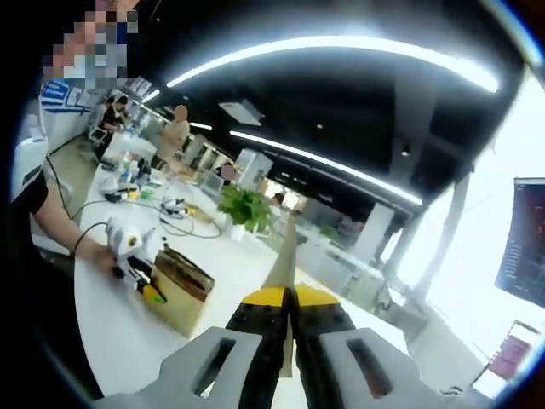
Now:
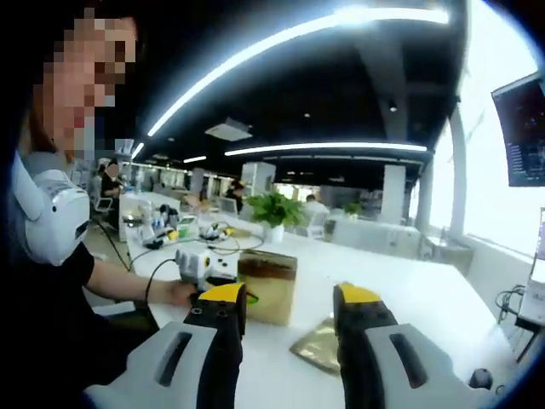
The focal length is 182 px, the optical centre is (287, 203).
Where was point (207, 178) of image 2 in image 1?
[205, 148]
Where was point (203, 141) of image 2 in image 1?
[214, 112]
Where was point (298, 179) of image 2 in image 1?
[290, 183]
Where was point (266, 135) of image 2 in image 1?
[274, 129]
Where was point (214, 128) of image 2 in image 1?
[228, 103]
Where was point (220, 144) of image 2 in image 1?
[228, 121]
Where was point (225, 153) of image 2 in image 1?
[230, 132]
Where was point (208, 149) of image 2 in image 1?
[216, 121]
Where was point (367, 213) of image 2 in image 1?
[341, 240]
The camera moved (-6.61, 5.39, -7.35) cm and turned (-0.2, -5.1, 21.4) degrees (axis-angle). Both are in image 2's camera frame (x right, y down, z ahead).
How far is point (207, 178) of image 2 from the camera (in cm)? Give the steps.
Match in image 1: (205, 148)
Lens distortion: too large to triangulate
Depth: about 541.3 cm
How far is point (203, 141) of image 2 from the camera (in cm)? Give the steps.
Match in image 1: (214, 112)
Lens distortion: too large to triangulate
Depth: about 512.7 cm
